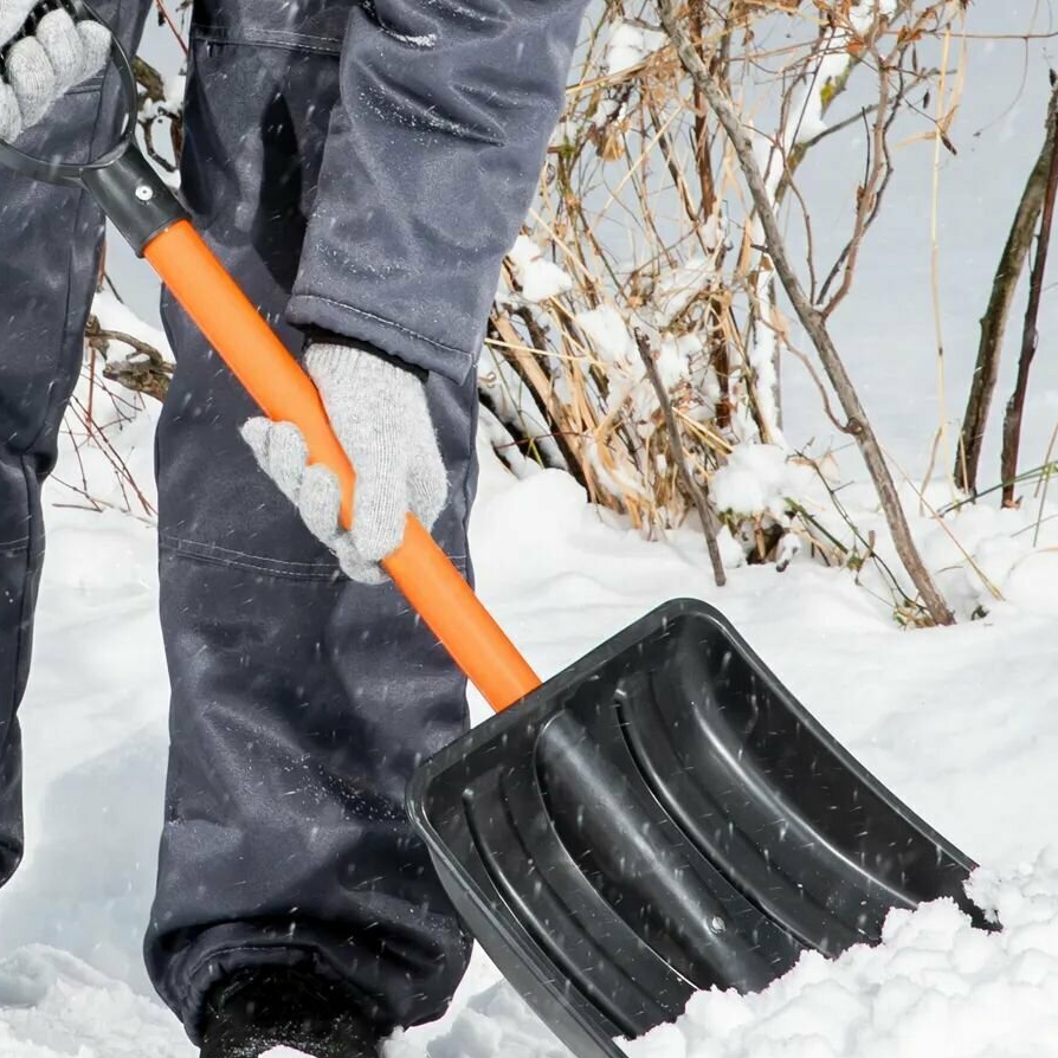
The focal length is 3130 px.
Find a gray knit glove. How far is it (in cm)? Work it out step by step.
Location: (368, 446)
Edges: (348, 343), (371, 582)
Span in the image = √((371 − 348)² + (582 − 343)²) = 240 px
True span ≈ 18.6 cm
Depth = focal length × true span ÷ span in the image = 3130 × 18.6 ÷ 240 = 242.6 cm
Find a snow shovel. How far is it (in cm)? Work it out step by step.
Location: (588, 756)
Edges: (43, 6), (785, 969)
Span in the image = √((785 − 43)² + (969 − 6)²) = 1216 px
True span ≈ 95.8 cm
Depth = focal length × true span ÷ span in the image = 3130 × 95.8 ÷ 1216 = 246.6 cm
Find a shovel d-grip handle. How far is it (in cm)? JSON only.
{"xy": [271, 378], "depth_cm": 241.9}
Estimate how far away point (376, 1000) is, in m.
2.633
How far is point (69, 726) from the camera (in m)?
3.299
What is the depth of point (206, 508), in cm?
263.9
